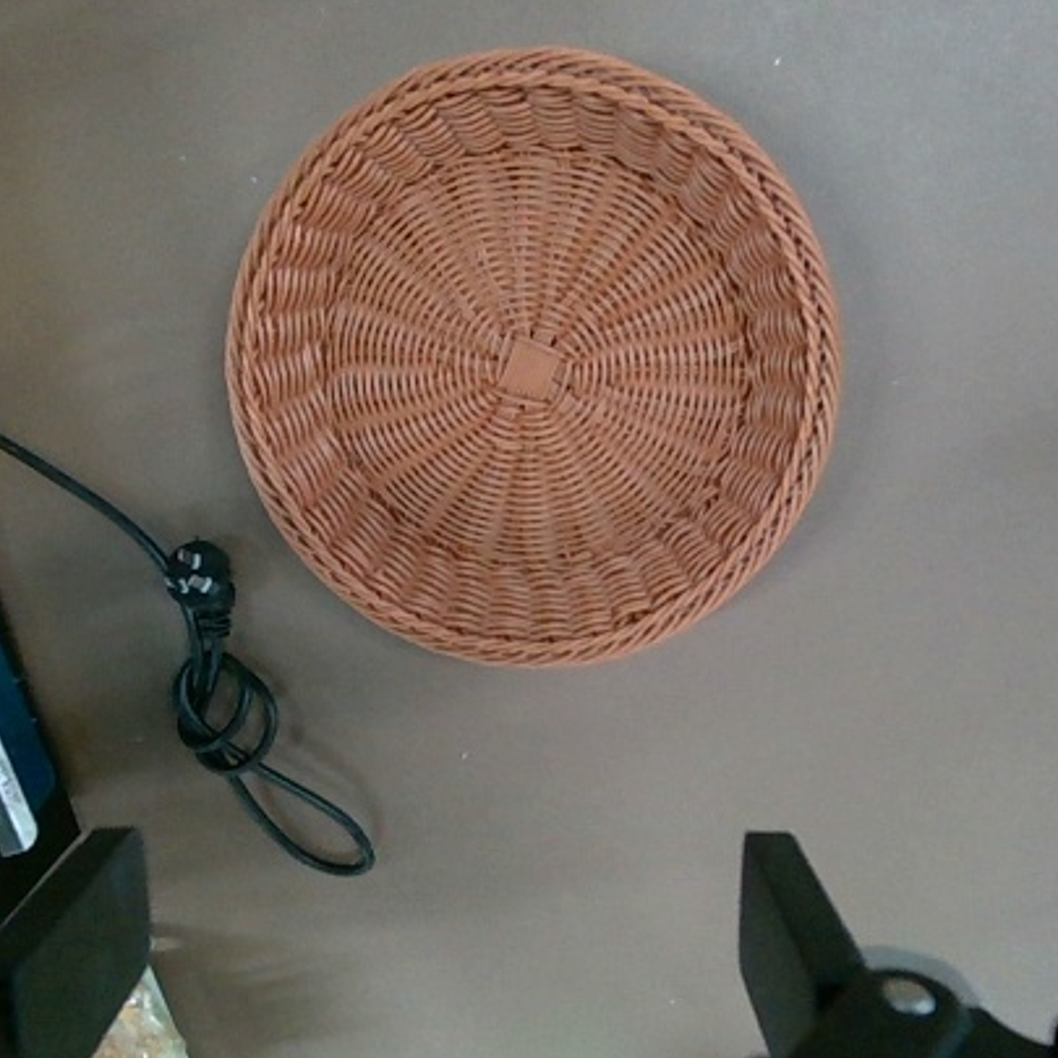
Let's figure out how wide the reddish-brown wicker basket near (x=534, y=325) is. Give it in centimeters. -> Something like 29.0 centimeters.
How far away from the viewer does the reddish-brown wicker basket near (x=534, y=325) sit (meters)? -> About 0.511 meters.
